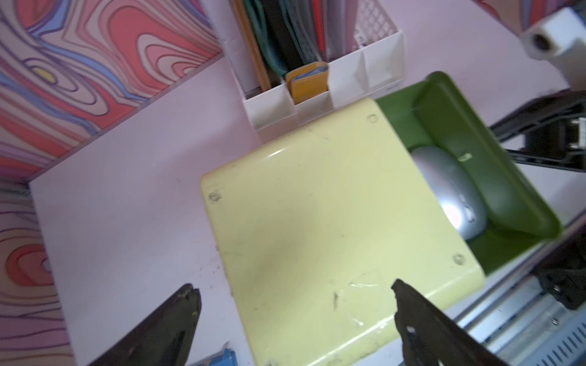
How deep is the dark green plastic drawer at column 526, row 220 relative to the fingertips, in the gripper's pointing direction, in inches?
4.4in
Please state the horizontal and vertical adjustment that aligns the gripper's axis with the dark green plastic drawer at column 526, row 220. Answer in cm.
24.4cm to the right and 4.4cm down
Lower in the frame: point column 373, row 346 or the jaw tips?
point column 373, row 346
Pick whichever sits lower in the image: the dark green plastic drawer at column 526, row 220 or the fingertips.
the fingertips
